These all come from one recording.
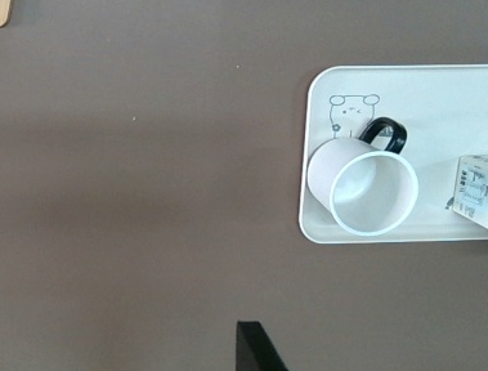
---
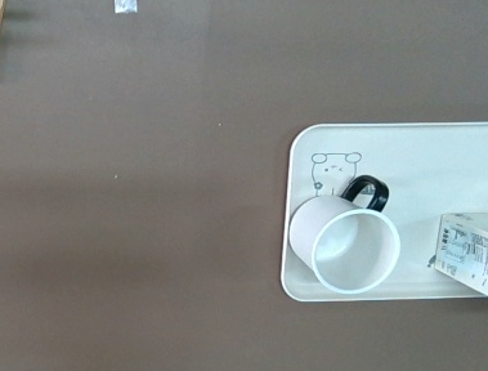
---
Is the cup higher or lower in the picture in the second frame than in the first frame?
lower

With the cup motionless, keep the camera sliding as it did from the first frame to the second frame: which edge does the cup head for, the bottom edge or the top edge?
the bottom edge

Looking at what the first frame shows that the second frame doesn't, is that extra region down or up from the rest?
down

